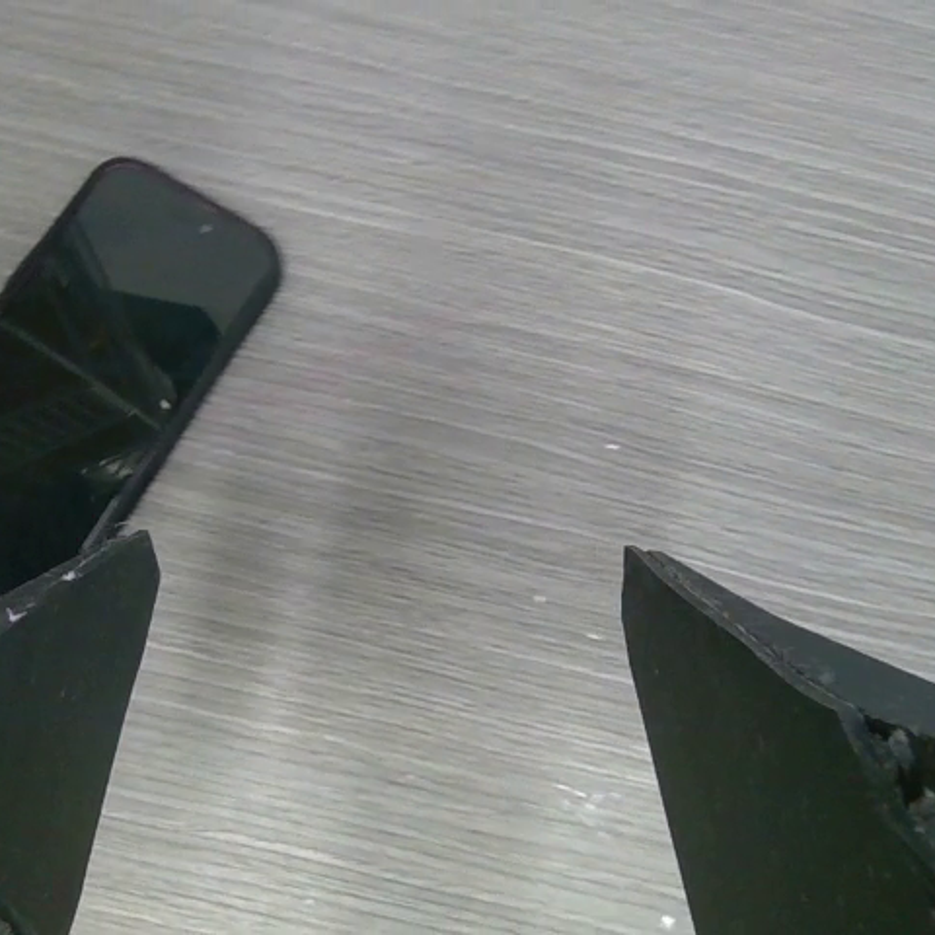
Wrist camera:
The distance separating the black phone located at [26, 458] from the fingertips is 17 centimeters.
